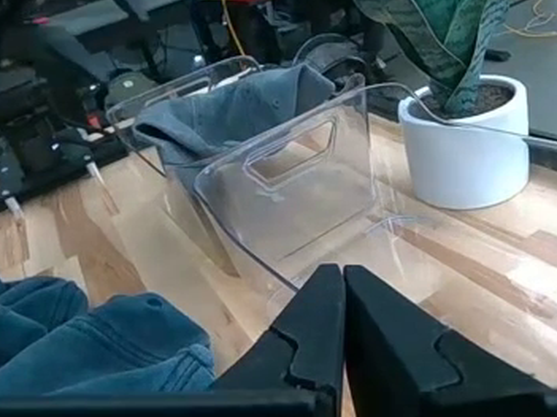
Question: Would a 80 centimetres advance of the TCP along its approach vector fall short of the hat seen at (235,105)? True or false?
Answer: False

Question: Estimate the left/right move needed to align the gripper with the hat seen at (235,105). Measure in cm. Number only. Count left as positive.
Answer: 7.0

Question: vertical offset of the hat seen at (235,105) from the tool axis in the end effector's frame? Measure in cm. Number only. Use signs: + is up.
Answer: -3.3

